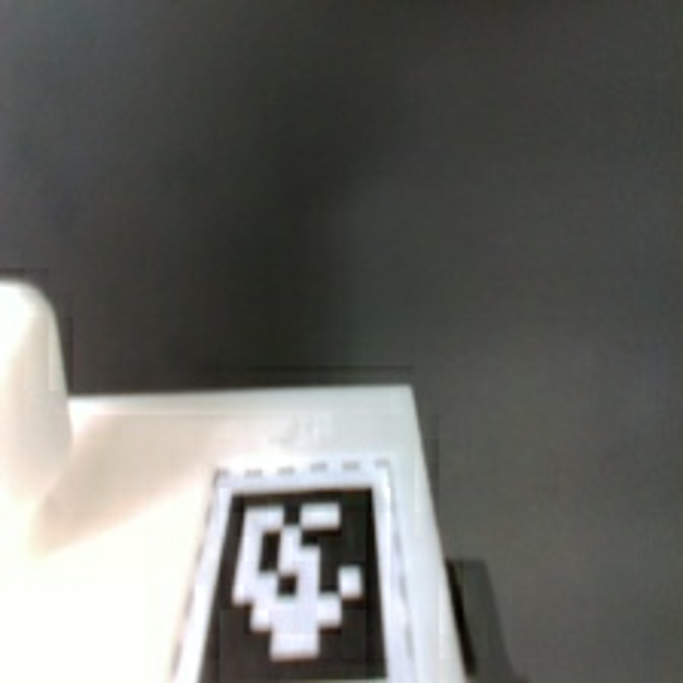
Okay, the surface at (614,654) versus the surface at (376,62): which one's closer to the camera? The surface at (376,62).
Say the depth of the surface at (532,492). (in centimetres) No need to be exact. Approximately 14 cm.
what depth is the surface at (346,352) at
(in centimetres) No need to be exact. Approximately 13 cm.
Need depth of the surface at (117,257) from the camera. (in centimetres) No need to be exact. Approximately 12 cm.
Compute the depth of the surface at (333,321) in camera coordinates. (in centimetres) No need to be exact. Approximately 13 cm.
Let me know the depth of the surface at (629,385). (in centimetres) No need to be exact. Approximately 14 cm.
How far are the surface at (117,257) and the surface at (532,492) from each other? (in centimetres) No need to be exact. Approximately 12 cm.
